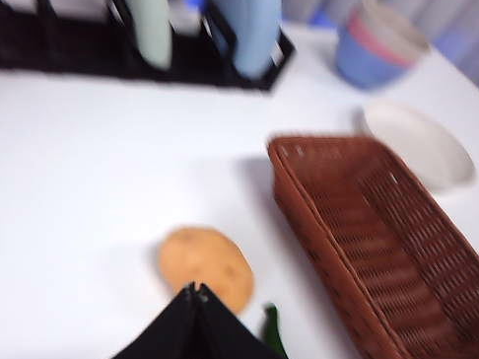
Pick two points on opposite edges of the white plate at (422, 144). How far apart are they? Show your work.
True span ≈ 19.3 cm
Edge pixels: (368, 103), (466, 183)
Span in the image = √((466 - 368)² + (183 - 103)²) = 127 px
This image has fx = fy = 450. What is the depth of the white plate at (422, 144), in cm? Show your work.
Distance from the camera = focal length × true span / span in the image = 450 × 19.3 / 127 = 68.4 cm
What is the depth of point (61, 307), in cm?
35.2
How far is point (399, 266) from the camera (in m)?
0.489
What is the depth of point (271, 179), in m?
0.546
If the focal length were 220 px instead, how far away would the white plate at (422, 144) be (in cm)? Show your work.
Distance from the camera = focal length × true span / span in the image = 220 × 19.3 / 127 = 33.4 cm
